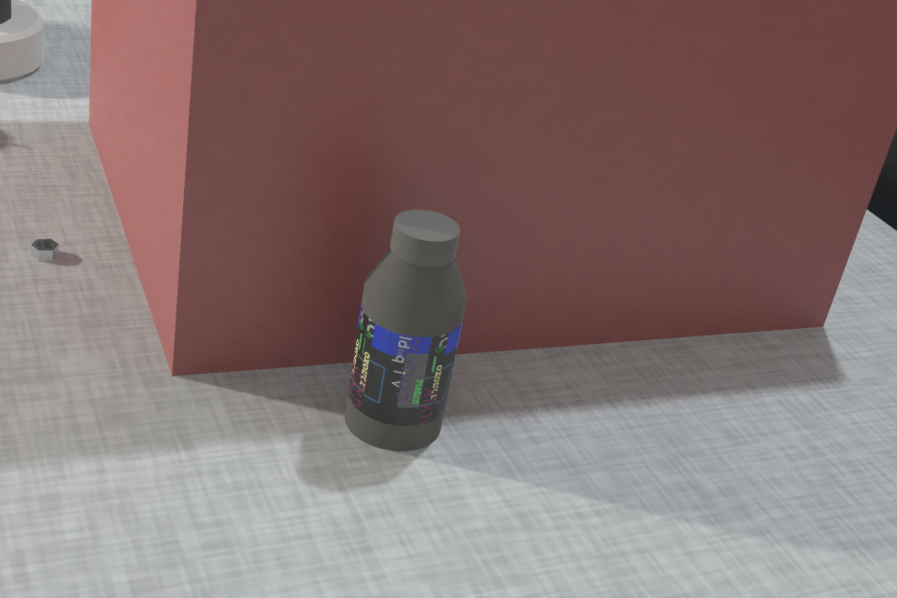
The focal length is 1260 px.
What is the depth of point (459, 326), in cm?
57.9
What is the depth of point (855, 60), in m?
0.67
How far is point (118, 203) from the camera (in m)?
0.75
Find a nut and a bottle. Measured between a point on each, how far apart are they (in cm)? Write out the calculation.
Nut: at (45, 249), depth: about 68.9 cm
Bottle: at (407, 335), depth: about 56.4 cm
Gap in the image plane: about 20.8 cm
Depth gap = 68.9 - 56.4 = 12.5 cm
Total distance = sqrt(gap in the image plane^2 + depth gap^2) = sqrt(20.8^2 + 12.5^2) = 24.3 cm
